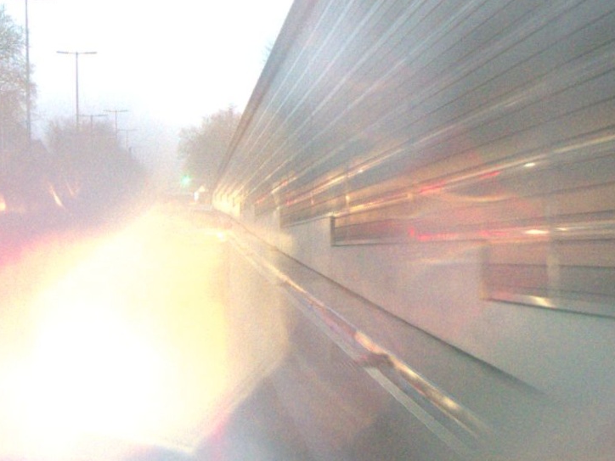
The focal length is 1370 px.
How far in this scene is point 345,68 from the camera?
22.7 metres

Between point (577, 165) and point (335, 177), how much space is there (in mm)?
14678

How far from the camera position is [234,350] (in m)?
24.6

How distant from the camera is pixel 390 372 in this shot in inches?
511

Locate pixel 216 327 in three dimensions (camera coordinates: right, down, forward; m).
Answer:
(-1.65, 1.66, 24.65)

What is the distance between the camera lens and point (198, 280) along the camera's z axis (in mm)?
24629

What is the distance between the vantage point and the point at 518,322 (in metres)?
11.2

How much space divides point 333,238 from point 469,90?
11560 millimetres

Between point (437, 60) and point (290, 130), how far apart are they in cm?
1929

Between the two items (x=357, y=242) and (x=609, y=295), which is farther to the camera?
(x=357, y=242)

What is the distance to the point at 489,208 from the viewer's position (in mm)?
12294

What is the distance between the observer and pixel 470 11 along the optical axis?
1294cm

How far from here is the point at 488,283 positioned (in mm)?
12479

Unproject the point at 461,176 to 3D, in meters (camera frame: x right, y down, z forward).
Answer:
(1.50, -0.51, 13.59)

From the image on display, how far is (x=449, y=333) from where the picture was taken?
46.4ft

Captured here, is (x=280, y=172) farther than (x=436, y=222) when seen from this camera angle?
Yes

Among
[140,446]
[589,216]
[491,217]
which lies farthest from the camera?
[491,217]

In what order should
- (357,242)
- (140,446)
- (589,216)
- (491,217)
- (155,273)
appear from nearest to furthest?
(140,446), (589,216), (491,217), (357,242), (155,273)

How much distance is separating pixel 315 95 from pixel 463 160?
1427cm

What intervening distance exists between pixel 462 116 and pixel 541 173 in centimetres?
293

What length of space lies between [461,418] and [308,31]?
772 inches

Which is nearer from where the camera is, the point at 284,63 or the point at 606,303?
the point at 606,303

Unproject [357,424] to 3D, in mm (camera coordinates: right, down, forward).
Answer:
(347, 1316, 9820)
